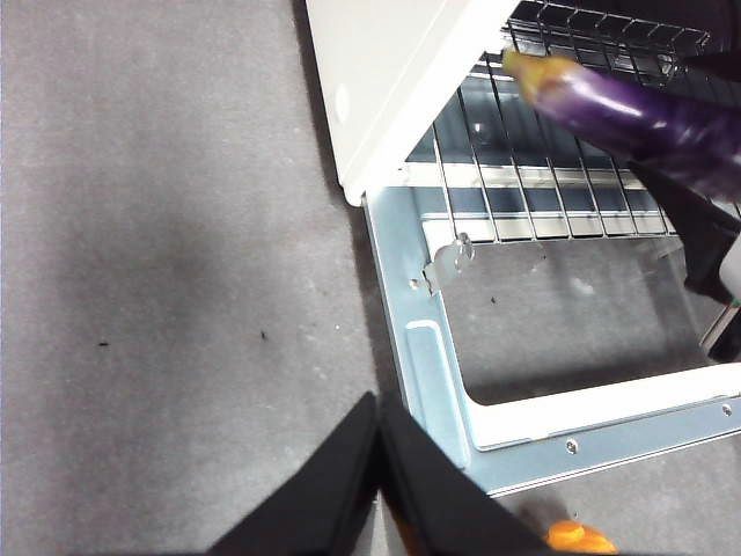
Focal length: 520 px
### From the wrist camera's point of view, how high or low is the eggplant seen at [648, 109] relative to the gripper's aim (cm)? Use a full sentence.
Relative to where the jaws point in the wrist view, the eggplant seen at [648, 109] is 5.8 cm up.

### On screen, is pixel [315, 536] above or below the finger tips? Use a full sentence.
In the image, pixel [315, 536] is below the finger tips.

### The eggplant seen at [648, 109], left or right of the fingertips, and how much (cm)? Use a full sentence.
The off-center distance of the eggplant seen at [648, 109] from the gripper centerline is 13.2 cm right.

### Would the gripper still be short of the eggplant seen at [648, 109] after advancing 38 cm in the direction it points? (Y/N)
N.

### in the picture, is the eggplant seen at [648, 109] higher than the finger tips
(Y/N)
Y.

